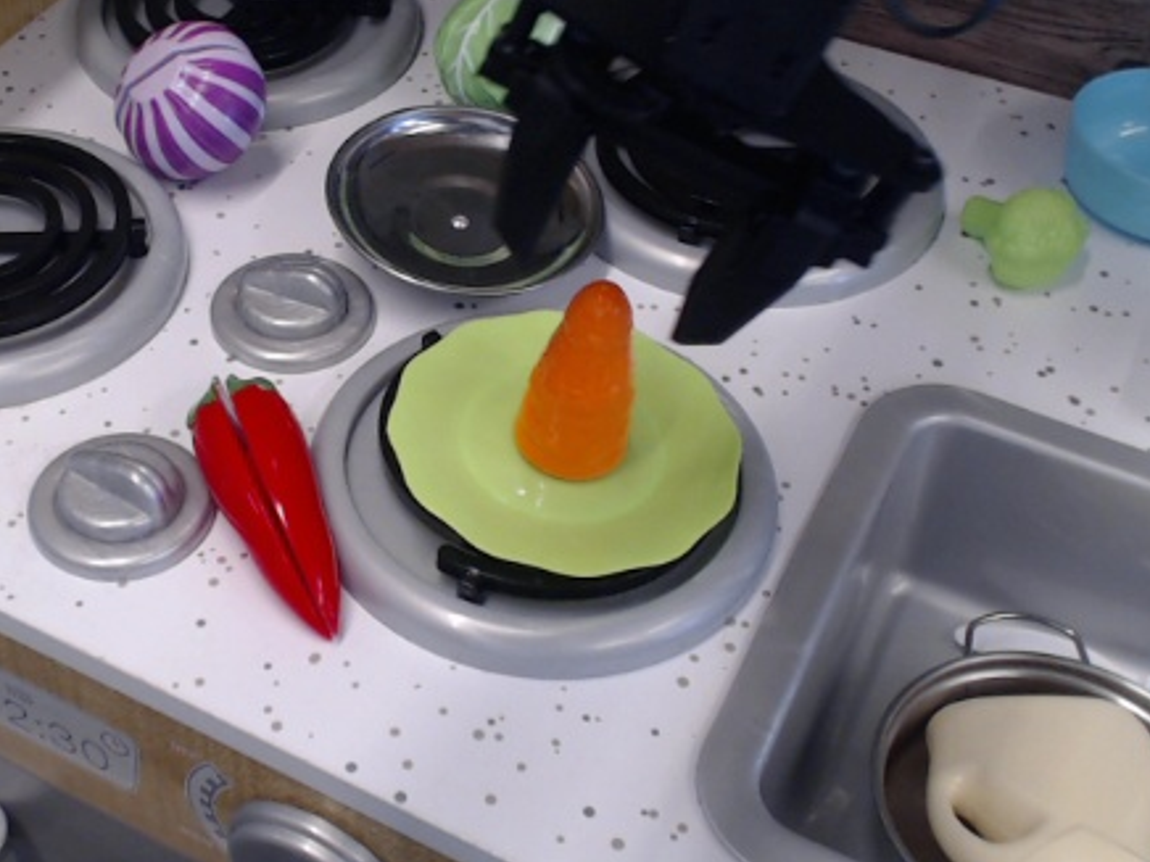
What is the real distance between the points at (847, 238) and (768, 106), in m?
0.041
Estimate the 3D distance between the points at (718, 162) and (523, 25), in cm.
5.4
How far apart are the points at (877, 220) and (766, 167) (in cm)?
2.7
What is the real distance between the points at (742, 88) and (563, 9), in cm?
4.2
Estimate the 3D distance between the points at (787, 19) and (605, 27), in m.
0.039
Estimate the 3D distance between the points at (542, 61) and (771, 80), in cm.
5.3
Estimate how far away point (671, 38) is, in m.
0.351
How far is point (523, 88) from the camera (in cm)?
36.9
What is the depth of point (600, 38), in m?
0.348
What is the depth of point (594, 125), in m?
0.368
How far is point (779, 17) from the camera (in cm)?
32.7
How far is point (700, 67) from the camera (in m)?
0.341
